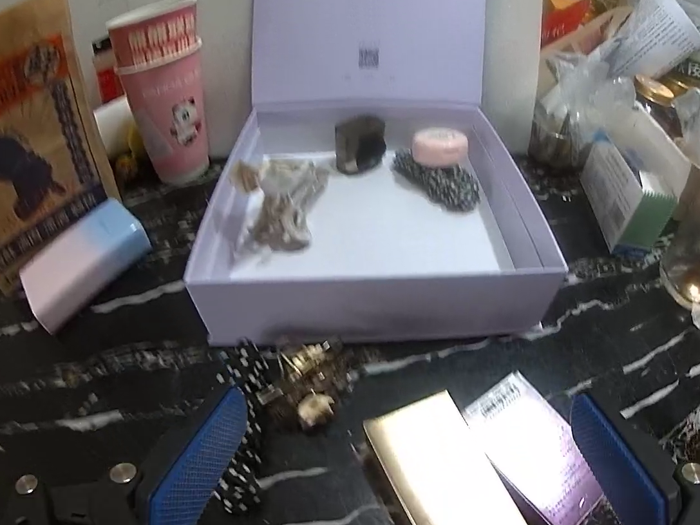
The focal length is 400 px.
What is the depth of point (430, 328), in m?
0.24
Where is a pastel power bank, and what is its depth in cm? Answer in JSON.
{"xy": [85, 264], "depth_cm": 22.8}
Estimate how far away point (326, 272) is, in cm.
27.9
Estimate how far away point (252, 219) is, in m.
0.31
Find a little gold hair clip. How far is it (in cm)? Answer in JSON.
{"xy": [311, 386], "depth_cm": 19.9}
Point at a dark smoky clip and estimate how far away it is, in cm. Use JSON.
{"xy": [360, 145], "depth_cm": 34.0}
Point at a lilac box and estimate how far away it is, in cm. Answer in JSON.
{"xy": [382, 303], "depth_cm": 22.1}
